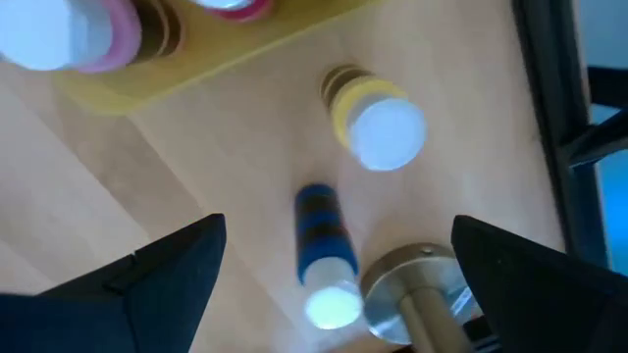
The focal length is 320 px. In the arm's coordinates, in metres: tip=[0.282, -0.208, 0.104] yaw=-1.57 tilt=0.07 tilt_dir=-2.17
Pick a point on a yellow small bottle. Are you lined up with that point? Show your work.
Yellow small bottle: pixel (378, 120)
Going straight down, the gripper lands at: (317, 134)
Offset right in the image ≈ 0.014 m
Offset up in the image ≈ 0.033 m
Image right, in the arm's axes = (cos(yaw), sin(yaw)) = (cos(-1.57), sin(-1.57)) = (0.001, -1.000)
Image up, in the arm's axes = (-sin(yaw), cos(yaw)) = (1.000, 0.001)
Move = offset right × image right + offset up × image up = 0.014 × (0.001, -1.000) + 0.033 × (1.000, 0.001) = (0.033, -0.014) m
New position = tip + move = (0.282, -0.208) + (0.033, -0.014) = (0.315, -0.222) m
Distance to move = √(0.033² + (-0.014)²) = 0.036 m
Lined up (within 0.02 m)? 0.036 ≥ 0.02, so no
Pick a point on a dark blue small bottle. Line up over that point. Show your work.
Dark blue small bottle: pixel (324, 257)
Going straight down, the gripper lands at: (317, 134)
Offset right in the image ≈ -0.002 m
Offset up in the image ≈ -0.043 m
Image right, in the arm's axes = (cos(yaw), sin(yaw)) = (cos(-1.57), sin(-1.57)) = (0.001, -1.000)
Image up, in the arm's axes = (-sin(yaw), cos(yaw)) = (1.000, 0.001)
Move = offset right × image right + offset up × image up = -0.002 × (0.001, -1.000) + (-0.043) × (1.000, 0.001) = (-0.043, 0.002) m
New position = tip + move = (0.282, -0.208) + (-0.043, 0.002) = (0.239, -0.206) m
Distance to move = √((-0.043)² + 0.002²) = 0.043 m
Lined up before the move (within 0.02 m)? 0.043 ≥ 0.02, so no
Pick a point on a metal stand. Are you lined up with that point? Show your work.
Metal stand: pixel (412, 293)
Going straight down, the gripper lands at: (317, 134)
Offset right in the image ≈ 0.076 m
Offset up in the image ≈ -0.128 m
Image right, in the arm's axes = (cos(yaw), sin(yaw)) = (cos(-1.57), sin(-1.57)) = (0.001, -1.000)
Image up, in the arm's axes = (-sin(yaw), cos(yaw)) = (1.000, 0.001)
Move = offset right × image right + offset up × image up = 0.076 × (0.001, -1.000) + (-0.128) × (1.000, 0.001) = (-0.128, -0.076) m
New position = tip + move = (0.282, -0.208) + (-0.128, -0.076) = (0.154, -0.284) m
Distance to move = √((-0.128)² + (-0.076)²) = 0.149 m
Lined up (within 0.02 m)? 0.149 ≥ 0.02, so no
